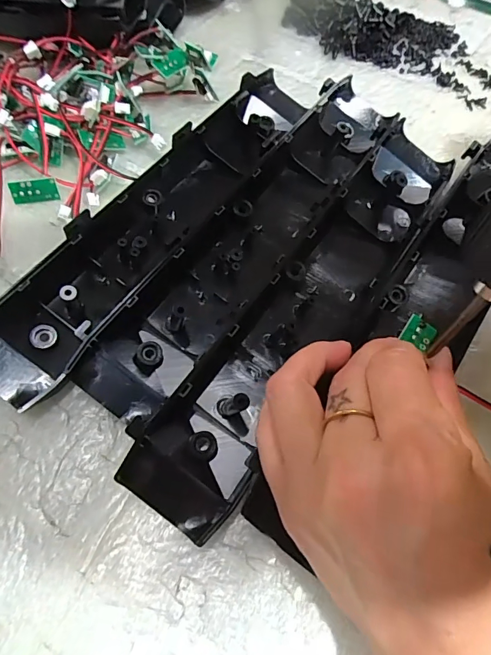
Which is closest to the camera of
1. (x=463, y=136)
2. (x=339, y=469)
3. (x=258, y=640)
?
(x=339, y=469)

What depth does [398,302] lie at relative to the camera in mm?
228

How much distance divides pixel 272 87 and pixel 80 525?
0.303m

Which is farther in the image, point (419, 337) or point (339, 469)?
point (419, 337)

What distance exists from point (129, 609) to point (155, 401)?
0.087m

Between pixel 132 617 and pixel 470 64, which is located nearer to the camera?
pixel 132 617

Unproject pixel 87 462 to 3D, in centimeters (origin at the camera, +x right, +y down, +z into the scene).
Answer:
(-7.5, 6.4, 19.9)

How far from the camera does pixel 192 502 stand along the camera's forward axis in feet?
0.606

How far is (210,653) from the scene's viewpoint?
165mm

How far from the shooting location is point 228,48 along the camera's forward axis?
351mm

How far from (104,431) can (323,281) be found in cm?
14.4

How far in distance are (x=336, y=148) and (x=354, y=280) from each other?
0.353 feet

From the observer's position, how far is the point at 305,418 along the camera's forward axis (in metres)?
0.148

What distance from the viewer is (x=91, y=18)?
30.5 cm

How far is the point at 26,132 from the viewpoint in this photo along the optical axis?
28.0cm

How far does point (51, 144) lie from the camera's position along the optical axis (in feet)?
0.913

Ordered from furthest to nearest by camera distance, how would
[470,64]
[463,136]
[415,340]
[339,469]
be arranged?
1. [470,64]
2. [463,136]
3. [415,340]
4. [339,469]

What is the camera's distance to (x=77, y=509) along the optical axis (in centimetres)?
19.0

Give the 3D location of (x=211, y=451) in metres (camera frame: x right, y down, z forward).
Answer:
(-0.016, 0.058, 0.197)

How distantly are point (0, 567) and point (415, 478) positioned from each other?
17.4 cm

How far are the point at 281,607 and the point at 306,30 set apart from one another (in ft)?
1.400

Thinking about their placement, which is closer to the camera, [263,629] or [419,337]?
[263,629]

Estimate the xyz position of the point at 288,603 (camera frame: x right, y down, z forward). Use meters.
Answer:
(0.018, 0.113, 0.173)
